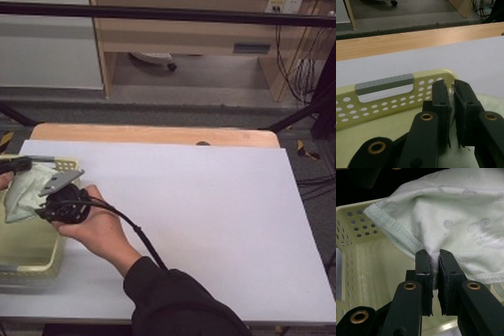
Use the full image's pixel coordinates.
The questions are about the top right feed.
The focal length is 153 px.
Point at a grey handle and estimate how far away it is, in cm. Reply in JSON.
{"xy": [384, 84], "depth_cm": 20.7}
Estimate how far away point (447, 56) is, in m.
0.381
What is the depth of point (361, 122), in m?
0.247
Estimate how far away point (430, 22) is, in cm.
152.8
